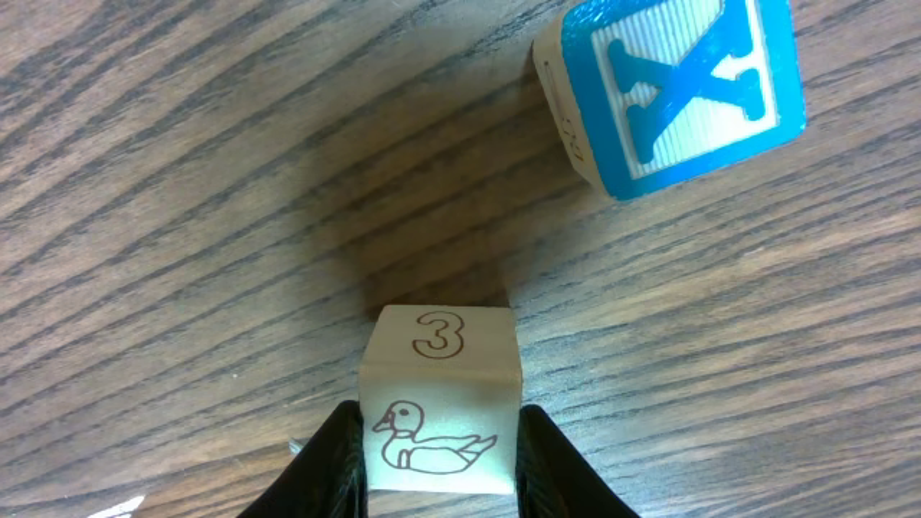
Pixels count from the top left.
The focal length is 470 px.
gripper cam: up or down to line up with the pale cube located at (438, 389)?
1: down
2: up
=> 2
